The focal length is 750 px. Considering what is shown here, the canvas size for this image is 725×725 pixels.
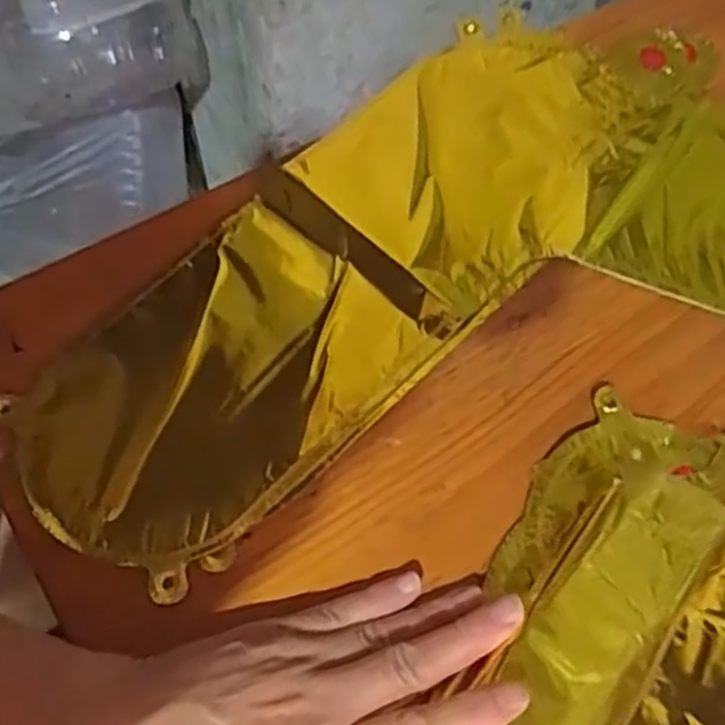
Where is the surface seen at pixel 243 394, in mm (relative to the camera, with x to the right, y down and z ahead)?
(-54, 15, 345)

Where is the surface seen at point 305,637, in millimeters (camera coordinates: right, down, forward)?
(-22, 104, 277)

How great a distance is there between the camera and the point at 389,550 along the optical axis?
316 millimetres

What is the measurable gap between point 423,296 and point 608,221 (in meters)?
0.110

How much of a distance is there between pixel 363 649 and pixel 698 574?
143 mm

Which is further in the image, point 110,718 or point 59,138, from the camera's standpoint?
point 59,138

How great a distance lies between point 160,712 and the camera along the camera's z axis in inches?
9.66

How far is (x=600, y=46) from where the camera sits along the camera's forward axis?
449 mm

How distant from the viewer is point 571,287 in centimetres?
38.0

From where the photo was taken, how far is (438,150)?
16.05 inches

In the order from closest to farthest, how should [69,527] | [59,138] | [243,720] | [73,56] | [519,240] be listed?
[243,720]
[69,527]
[519,240]
[73,56]
[59,138]

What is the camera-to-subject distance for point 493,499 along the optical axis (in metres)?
0.325

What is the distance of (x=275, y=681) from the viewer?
0.839ft

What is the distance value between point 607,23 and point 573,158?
0.346ft

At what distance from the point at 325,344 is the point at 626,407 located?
14.3 cm

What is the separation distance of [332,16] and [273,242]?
1.726 ft

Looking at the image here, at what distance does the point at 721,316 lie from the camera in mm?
374

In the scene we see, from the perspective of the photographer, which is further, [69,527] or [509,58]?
[509,58]

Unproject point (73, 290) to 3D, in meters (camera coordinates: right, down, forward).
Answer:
(-0.138, -0.033, 0.372)

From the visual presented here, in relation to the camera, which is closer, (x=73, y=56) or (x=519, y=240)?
(x=519, y=240)

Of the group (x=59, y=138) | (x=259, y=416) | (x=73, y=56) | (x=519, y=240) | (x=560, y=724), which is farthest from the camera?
(x=59, y=138)

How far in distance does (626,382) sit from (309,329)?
0.502 feet

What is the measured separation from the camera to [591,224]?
39.5 cm
